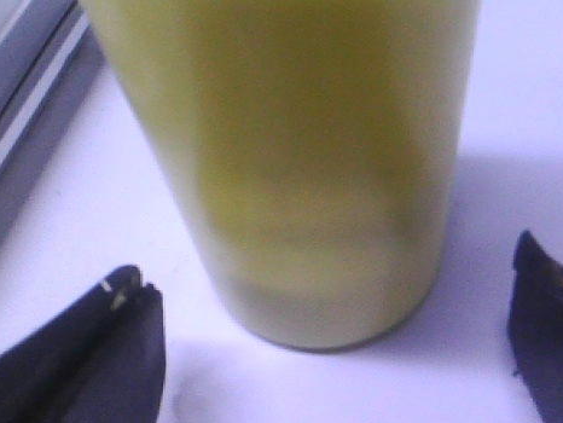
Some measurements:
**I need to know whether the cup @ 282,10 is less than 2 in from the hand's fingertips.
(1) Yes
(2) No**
(2) No

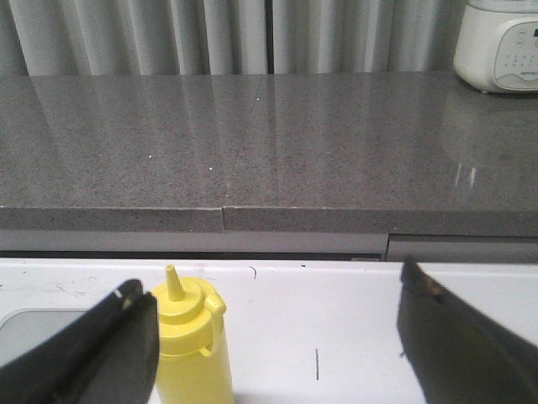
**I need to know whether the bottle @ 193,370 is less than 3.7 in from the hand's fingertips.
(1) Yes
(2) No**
(2) No

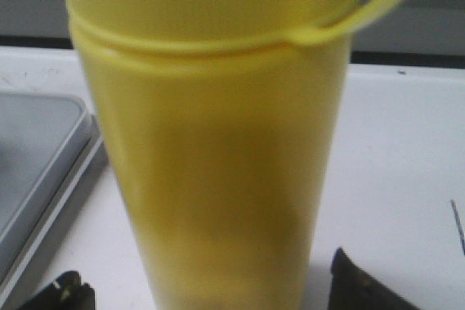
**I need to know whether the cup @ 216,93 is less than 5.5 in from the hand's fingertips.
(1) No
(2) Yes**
(2) Yes

